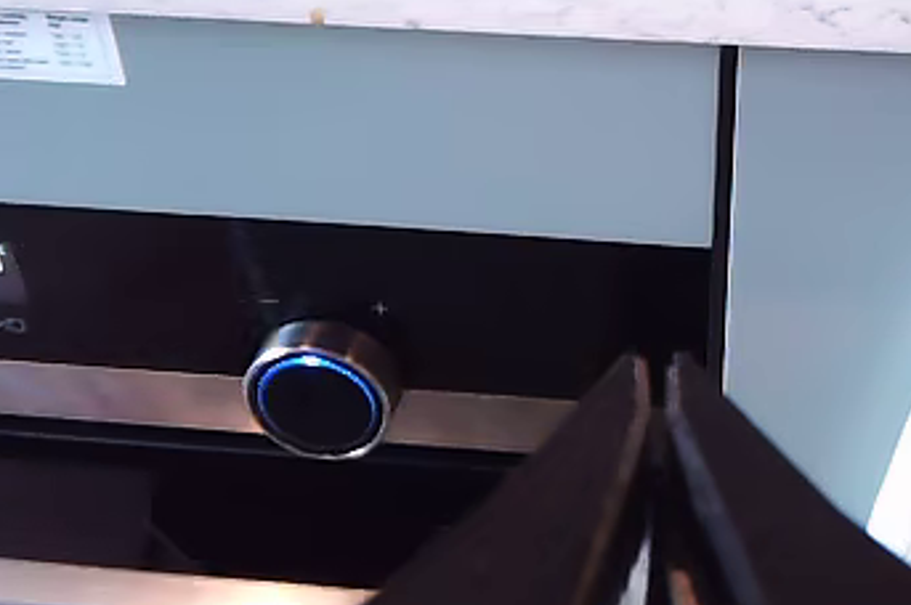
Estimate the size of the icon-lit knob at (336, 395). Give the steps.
Physical span ≈ 4.9 cm
Edges: (255, 355), (386, 421)
Apparent span = √((386 − 255)² + (421 − 355)²) = 147 px
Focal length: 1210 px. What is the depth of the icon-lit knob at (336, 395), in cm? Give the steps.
Depth = focal length × physical span ÷ apparent span = 1210 × 4.9 ÷ 147 = 40.3 cm
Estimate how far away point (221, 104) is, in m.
0.35
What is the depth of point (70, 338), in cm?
42.6
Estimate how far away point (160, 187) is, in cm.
37.6
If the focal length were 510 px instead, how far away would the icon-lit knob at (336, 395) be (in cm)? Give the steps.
Depth = focal length × physical span ÷ apparent span = 510 × 4.9 ÷ 147 = 17.0 cm
